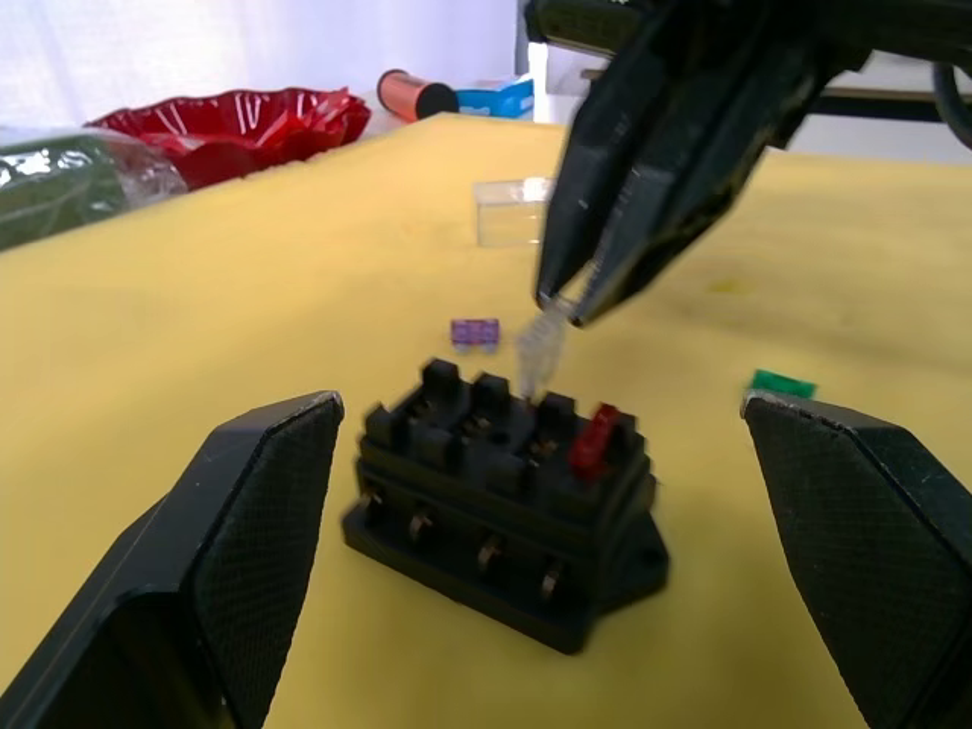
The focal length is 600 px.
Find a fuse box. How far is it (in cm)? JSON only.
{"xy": [501, 509], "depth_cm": 13.0}
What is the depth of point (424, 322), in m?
0.251
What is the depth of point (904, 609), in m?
0.064
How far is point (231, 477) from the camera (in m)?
0.067
